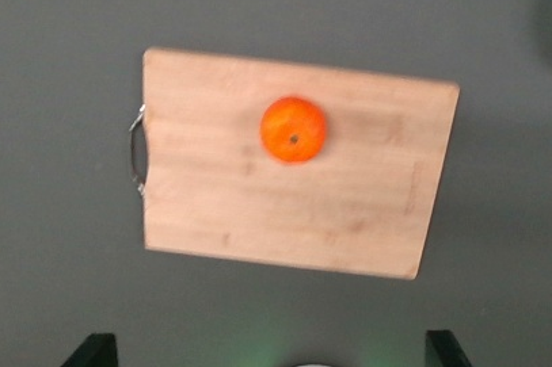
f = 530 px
For alignment with the gripper, which side of the frame should the cutting board at <349, 209> be shifted toward? Answer: left
Where the cutting board at <349, 209> currently is, that's where the orange at <294, 121> should go; what's the move in the camera's left/right, up/down and forward/back directions? Answer: 6.0 cm right, 9.3 cm down and 9.3 cm forward
